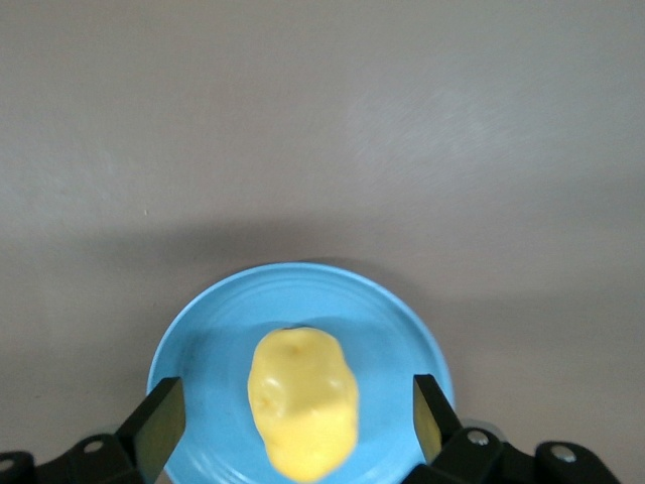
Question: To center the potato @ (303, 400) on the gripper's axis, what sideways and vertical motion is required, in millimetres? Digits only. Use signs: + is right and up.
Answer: -1, -36

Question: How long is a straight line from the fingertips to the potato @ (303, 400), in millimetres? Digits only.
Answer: 63

